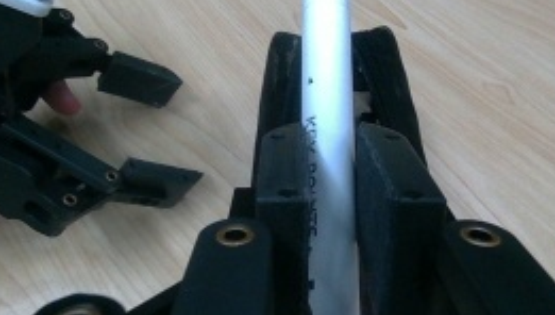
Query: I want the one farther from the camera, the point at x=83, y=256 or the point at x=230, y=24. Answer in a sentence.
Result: My answer is the point at x=230, y=24.
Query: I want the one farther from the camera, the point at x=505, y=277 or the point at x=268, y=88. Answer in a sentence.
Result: My answer is the point at x=268, y=88.
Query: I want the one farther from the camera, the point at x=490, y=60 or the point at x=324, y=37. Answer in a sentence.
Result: My answer is the point at x=490, y=60.
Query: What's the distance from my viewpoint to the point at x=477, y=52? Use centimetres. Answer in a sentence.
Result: I'd say 29.2cm.
